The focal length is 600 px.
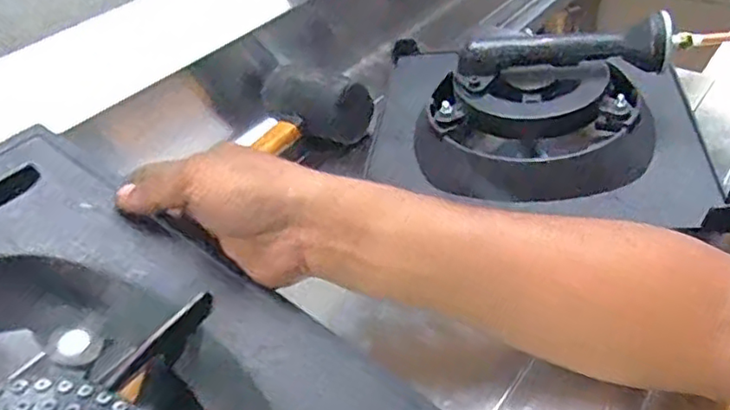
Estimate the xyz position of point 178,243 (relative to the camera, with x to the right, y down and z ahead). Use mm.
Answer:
(-101, 22, 374)

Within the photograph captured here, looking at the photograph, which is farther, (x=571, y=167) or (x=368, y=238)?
(x=571, y=167)

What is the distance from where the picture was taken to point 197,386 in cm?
35.7

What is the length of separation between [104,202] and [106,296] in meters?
0.05

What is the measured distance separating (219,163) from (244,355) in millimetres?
105

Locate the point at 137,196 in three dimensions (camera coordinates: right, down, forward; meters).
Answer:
(-0.119, -0.004, 0.364)

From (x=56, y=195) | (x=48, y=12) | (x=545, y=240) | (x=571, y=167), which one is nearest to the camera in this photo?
(x=545, y=240)

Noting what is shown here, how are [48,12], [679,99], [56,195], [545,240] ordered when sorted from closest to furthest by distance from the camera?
[545,240], [56,195], [679,99], [48,12]

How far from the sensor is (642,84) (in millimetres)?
510

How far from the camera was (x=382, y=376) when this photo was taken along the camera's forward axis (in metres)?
0.35

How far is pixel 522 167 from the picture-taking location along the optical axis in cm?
46.0

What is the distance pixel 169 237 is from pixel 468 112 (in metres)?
0.24

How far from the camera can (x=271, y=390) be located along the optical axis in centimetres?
33.7

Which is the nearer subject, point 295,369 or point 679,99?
point 295,369

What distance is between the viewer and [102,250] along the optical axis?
366mm

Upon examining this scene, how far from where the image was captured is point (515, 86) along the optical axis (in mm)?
499

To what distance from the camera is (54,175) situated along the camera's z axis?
38.4 cm

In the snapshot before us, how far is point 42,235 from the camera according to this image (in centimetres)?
36.3

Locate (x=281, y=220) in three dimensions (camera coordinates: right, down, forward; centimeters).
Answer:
(-4.1, 0.8, 33.9)

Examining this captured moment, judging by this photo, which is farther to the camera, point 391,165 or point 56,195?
point 391,165

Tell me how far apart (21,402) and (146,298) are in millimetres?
73

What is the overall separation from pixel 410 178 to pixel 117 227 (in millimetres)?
228

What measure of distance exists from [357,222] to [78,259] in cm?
14.9
